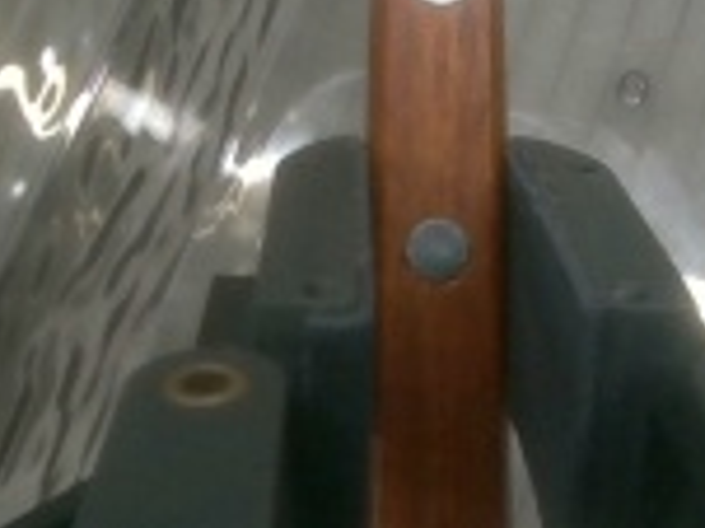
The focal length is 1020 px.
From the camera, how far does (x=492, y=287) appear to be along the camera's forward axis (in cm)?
8.6

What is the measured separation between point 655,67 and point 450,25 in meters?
0.141

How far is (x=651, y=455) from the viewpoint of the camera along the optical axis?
73 mm

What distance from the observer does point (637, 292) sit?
0.231ft

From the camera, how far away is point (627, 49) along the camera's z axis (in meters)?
0.214

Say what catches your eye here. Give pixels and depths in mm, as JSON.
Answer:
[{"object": "wooden-handled steel knife", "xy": [436, 221], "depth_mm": 84}]

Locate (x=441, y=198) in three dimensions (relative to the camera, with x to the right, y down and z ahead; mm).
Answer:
(7, -6, 84)

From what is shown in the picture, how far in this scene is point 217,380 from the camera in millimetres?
68

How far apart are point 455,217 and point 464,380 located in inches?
0.55

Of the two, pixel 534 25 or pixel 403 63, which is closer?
pixel 403 63

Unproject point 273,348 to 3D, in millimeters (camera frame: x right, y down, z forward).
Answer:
(-5, 6, 70)

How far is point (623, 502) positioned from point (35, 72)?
0.420ft

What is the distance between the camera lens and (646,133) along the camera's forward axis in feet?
0.689

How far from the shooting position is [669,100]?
0.211 metres

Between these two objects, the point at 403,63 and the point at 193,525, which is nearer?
the point at 193,525

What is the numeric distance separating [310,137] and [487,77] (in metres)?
0.132

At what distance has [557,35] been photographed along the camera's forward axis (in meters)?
0.215
